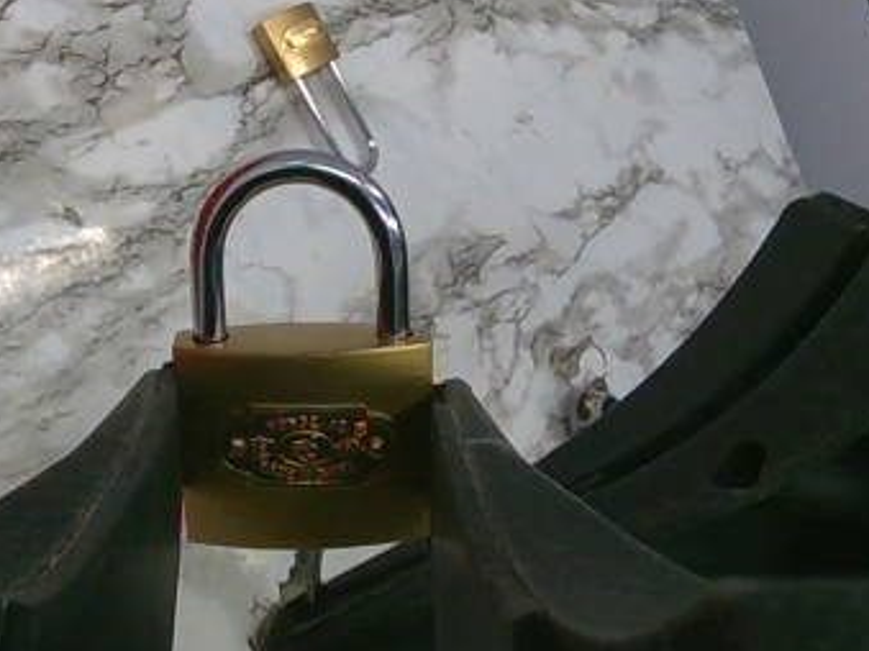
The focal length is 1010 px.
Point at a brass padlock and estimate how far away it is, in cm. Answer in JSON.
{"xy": [301, 413], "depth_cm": 14.1}
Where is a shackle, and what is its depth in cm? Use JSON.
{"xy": [324, 170], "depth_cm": 13.5}
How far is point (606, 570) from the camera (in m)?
0.079
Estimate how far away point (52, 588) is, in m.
0.077
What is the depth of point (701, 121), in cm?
59.4
